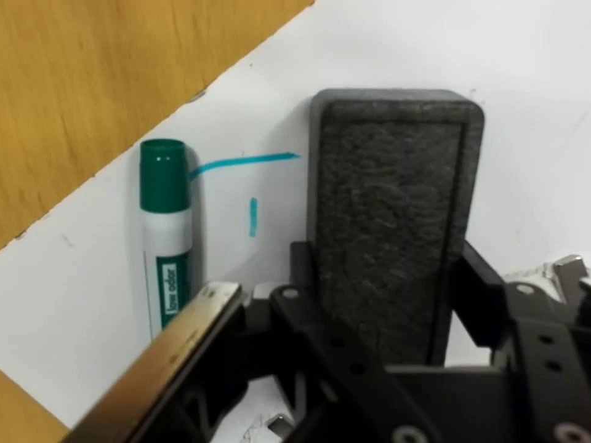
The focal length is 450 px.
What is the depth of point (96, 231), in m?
0.185
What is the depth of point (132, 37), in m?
0.158
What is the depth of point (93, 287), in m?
0.194
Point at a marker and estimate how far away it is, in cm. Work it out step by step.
Position in the image: (165, 199)
Edges: (143, 239), (191, 235)
Apparent size = √((191 - 143)² + (239 - 235)²) = 48 px
Physical size ≈ 1.7 cm
Depth = focal length · physical size / apparent size = 450 · 1.7 / 48 = 15.9 cm
